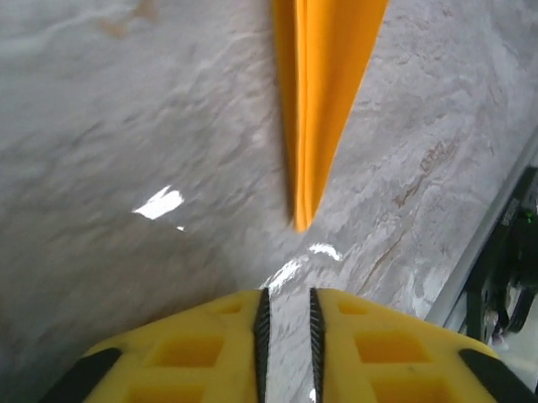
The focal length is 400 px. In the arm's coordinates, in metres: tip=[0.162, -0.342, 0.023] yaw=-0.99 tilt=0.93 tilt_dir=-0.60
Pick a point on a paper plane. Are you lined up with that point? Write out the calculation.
Paper plane: pixel (329, 20)
Going straight down, the gripper lands at: (251, 295)
Error right in the picture ~ 0.023 m
Error up in the picture ~ 0.070 m
Picture right, in the arm's axes = (cos(yaw), sin(yaw)) = (cos(-0.99), sin(-0.99)) = (0.549, -0.836)
Picture up, in the arm's axes = (-sin(yaw), cos(yaw)) = (0.836, 0.549)
Move = error right * picture right + error up * picture up = 0.023 * (0.549, -0.836) + 0.070 * (0.836, 0.549) = (0.071, 0.019) m
New position = tip + move = (0.162, -0.342) + (0.071, 0.019) = (0.233, -0.323) m
Distance to move = sqrt(0.071**2 + 0.019**2) = 0.073 m
Lined up (within 0.02 m)? 0.073 >= 0.02, so no
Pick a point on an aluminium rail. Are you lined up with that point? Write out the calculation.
Aluminium rail: pixel (479, 240)
Going straight down, the gripper lands at: (251, 295)
Error right in the picture ~ 0.224 m
Error up in the picture ~ -0.047 m (measured in the arm's xy plane; from this camera angle, the point appears above the landing spot)
Picture right, in the arm's axes = (cos(yaw), sin(yaw)) = (cos(-0.99), sin(-0.99)) = (0.549, -0.836)
Picture up, in the arm's axes = (-sin(yaw), cos(yaw)) = (0.836, 0.549)
Move = error right * picture right + error up * picture up = 0.224 * (0.549, -0.836) + (-0.047) * (0.836, 0.549) = (0.084, -0.213) m
New position = tip + move = (0.162, -0.342) + (0.084, -0.213) = (0.246, -0.555) m
Distance to move = sqrt(0.084**2 + (-0.213)**2) = 0.229 m
Lined up (within 0.02 m)? 0.229 >= 0.02, so no
